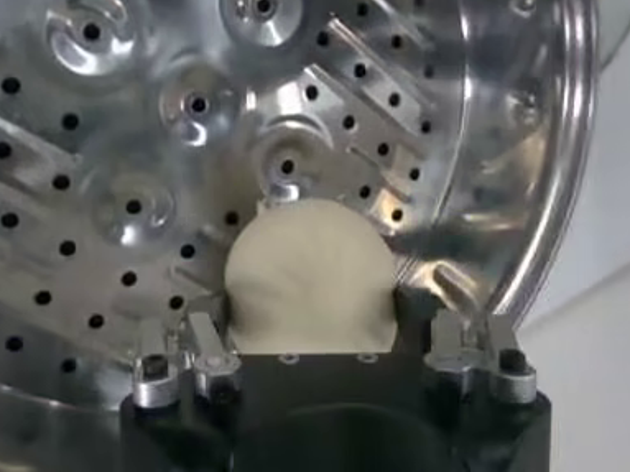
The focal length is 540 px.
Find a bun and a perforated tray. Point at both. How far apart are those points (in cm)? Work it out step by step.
Bun: at (308, 275), depth ~ 22.5 cm
Perforated tray: at (89, 114), depth ~ 21.6 cm
Offset across the image ~ 11.0 cm
Depth offset = 22.5 - 21.6 = 0.9 cm
Straight-line distance = sqrt(offset across the image**2 + depth offset**2) = sqrt(11.0**2 + 0.9**2) = 11.0 cm
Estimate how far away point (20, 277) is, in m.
0.220
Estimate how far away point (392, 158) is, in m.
0.268
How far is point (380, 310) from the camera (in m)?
0.227
